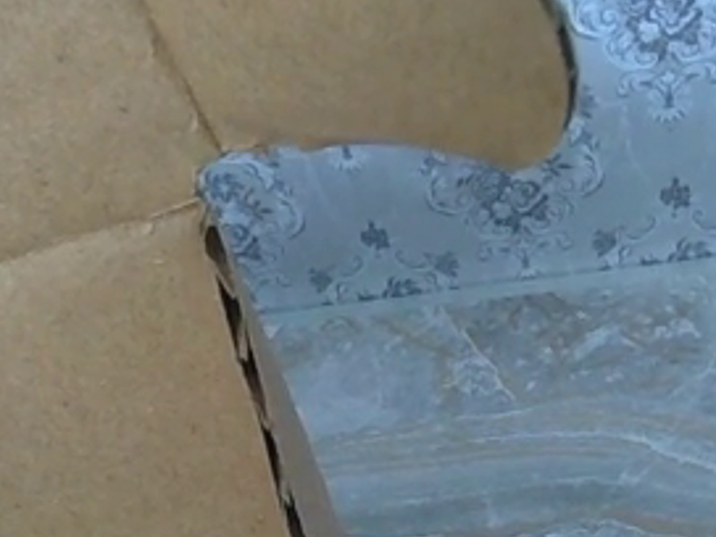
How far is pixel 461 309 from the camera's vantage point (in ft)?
1.289

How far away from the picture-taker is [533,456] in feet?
1.090

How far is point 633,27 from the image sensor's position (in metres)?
0.348

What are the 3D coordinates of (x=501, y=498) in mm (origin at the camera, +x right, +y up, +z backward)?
(46, -73, -322)

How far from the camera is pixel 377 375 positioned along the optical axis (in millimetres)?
377

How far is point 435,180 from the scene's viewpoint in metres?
0.392

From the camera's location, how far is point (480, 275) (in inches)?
16.56

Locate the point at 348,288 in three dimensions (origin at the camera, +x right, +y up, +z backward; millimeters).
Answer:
(-4, -9, -425)

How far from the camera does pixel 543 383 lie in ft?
1.165

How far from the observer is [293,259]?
0.422 m

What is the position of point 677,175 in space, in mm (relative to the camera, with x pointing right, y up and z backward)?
(118, 34, -384)

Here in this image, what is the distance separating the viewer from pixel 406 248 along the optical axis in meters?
0.416
